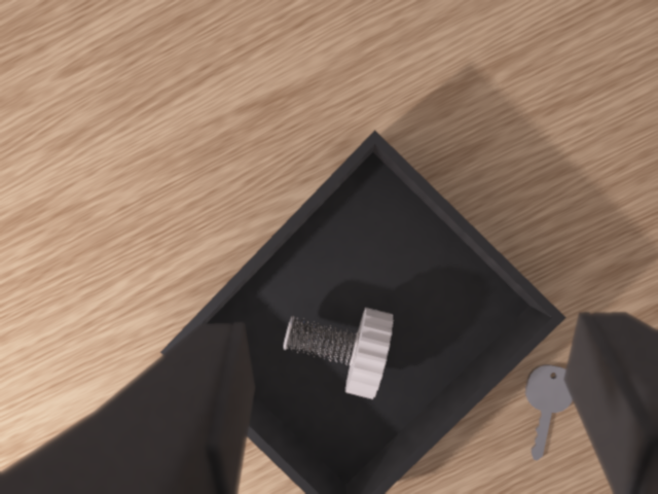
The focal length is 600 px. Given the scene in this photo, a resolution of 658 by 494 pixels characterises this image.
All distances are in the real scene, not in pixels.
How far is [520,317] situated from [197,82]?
0.236 m

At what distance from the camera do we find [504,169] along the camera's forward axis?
1.154ft

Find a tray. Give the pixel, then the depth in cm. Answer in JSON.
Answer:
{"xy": [388, 272], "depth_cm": 35.6}

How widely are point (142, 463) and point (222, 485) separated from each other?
1.9 cm

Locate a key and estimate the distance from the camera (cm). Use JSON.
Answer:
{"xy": [546, 399], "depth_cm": 35.6}

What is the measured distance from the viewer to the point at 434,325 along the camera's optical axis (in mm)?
356

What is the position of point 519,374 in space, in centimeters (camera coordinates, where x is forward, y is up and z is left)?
(35.9, -7.6, -11.5)

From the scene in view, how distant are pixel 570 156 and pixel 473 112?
0.062m

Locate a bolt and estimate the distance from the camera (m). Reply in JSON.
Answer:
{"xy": [350, 347], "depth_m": 0.328}

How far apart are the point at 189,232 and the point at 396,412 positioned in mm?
166

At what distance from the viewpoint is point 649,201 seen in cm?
34.9

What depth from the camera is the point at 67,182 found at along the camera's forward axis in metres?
0.364

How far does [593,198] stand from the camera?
0.350 m

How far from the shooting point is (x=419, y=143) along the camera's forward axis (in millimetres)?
353

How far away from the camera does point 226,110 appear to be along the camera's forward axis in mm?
357

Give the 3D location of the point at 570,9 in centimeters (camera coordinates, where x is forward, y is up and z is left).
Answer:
(34.5, 13.7, -13.9)

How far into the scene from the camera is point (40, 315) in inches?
14.56
